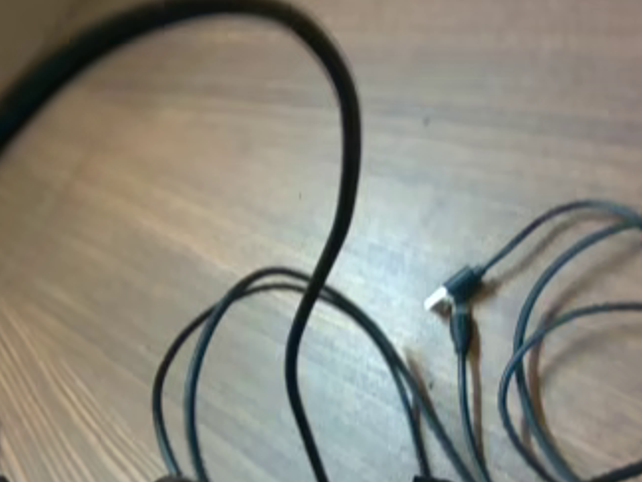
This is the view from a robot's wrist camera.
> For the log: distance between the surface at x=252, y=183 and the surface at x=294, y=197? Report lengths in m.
Just about 0.042 m.
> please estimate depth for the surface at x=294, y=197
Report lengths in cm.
I'd estimate 43.0 cm.
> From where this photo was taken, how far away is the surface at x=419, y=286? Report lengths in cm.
It's about 35.3 cm away.
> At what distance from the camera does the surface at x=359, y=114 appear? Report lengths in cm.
That's 43.6 cm.
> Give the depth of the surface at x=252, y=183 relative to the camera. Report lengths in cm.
About 45.7 cm.
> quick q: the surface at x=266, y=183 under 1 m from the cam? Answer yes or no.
Yes.
